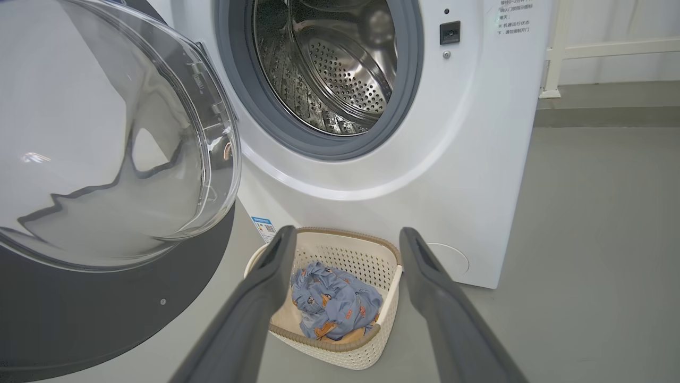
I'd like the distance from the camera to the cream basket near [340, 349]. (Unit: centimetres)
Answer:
~34.0 centimetres
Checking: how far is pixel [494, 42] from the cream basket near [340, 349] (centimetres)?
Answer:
~39.6 centimetres
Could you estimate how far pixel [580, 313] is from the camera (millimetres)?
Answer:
~418 millimetres
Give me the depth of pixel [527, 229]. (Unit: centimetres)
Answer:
~57.8 centimetres
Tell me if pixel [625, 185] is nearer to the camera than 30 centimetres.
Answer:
No
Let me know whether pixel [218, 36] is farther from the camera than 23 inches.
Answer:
No
